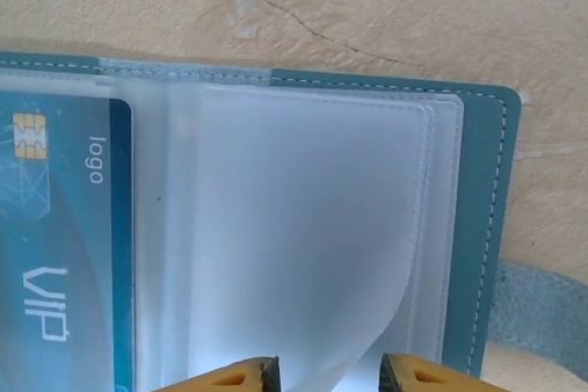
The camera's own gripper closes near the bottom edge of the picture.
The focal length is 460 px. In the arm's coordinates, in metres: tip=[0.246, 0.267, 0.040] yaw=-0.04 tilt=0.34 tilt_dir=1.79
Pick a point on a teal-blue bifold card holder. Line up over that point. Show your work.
Teal-blue bifold card holder: at (483, 226)
Where the gripper would land: (340, 330)
Offset right in the picture: about 0.035 m
Offset up in the picture: about 0.028 m
Picture right, in the arm's axes = (cos(yaw), sin(yaw)) = (cos(-0.04), sin(-0.04)) = (0.999, -0.040)
Picture up, in the arm's axes = (-sin(yaw), cos(yaw)) = (0.040, 0.999)
Move = offset right * picture right + offset up * picture up = 0.035 * (0.999, -0.040) + 0.028 * (0.040, 0.999) = (0.036, 0.027) m
New position = tip + move = (0.246, 0.267) + (0.036, 0.027) = (0.282, 0.294) m
Length of the move = sqrt(0.036^2 + 0.027^2) = 0.045 m
Lined up to begin with (within 0.02 m)? 0.045 >= 0.02, so no
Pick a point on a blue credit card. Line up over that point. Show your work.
Blue credit card: at (64, 261)
Where the gripper would land: (340, 330)
Offset right in the picture: about -0.071 m
Offset up in the picture: about 0.018 m
Picture right, in the arm's axes = (cos(yaw), sin(yaw)) = (cos(-0.04), sin(-0.04)) = (0.999, -0.040)
Picture up, in the arm's axes = (-sin(yaw), cos(yaw)) = (0.040, 0.999)
Move = offset right * picture right + offset up * picture up = -0.071 * (0.999, -0.040) + 0.018 * (0.040, 0.999) = (-0.070, 0.021) m
New position = tip + move = (0.246, 0.267) + (-0.070, 0.021) = (0.176, 0.288) m
Length of the move = sqrt((-0.070)^2 + 0.021^2) = 0.073 m
Lined up to begin with (within 0.02 m)? 0.073 >= 0.02, so no
